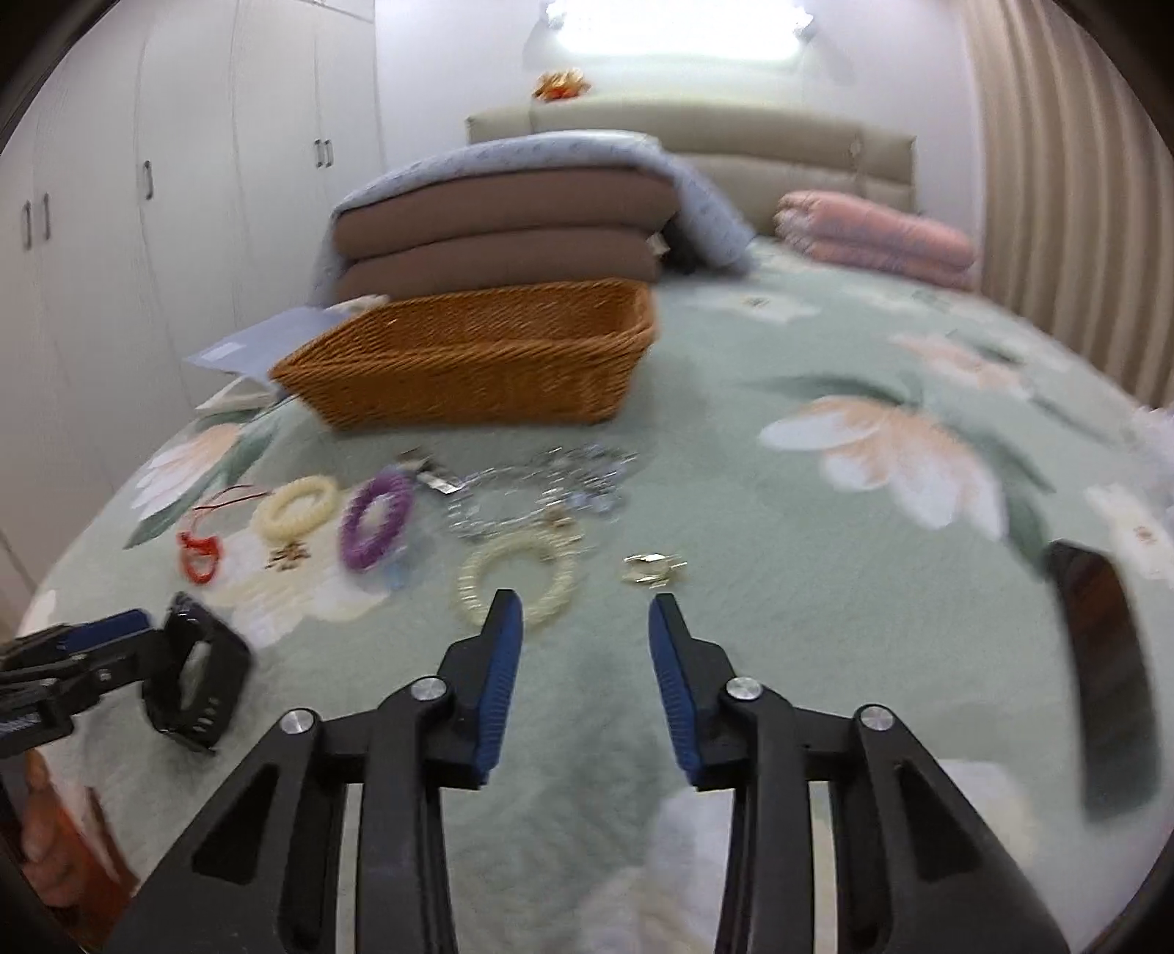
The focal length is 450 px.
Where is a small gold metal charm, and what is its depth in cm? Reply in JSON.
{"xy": [654, 571], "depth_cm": 18.6}
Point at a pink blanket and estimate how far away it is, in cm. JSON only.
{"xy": [837, 216], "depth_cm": 94.1}
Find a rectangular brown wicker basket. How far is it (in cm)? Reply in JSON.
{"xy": [527, 352], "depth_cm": 23.9}
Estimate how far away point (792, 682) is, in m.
0.136
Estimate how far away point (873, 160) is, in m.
1.175
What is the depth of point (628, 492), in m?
0.232
